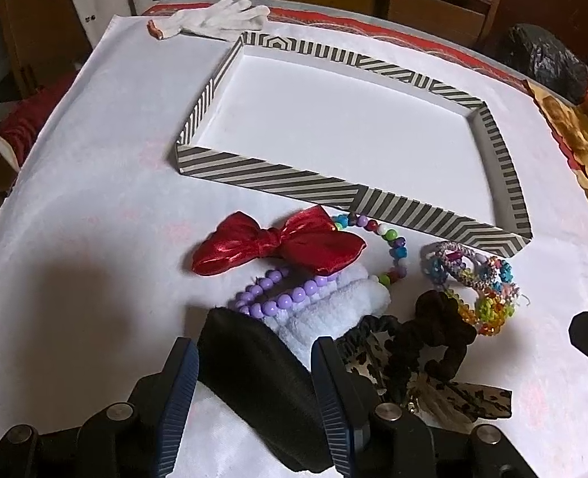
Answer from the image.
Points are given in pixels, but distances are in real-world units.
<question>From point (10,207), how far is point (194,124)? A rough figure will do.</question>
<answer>around 19 cm</answer>
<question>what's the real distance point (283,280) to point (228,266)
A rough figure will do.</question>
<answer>around 4 cm</answer>
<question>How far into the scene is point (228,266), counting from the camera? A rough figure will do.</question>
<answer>around 22 cm</answer>
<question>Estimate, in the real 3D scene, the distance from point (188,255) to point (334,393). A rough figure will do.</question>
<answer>around 18 cm</answer>
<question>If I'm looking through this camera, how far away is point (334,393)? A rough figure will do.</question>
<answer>around 9 cm</answer>
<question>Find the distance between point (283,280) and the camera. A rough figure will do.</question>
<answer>around 24 cm</answer>
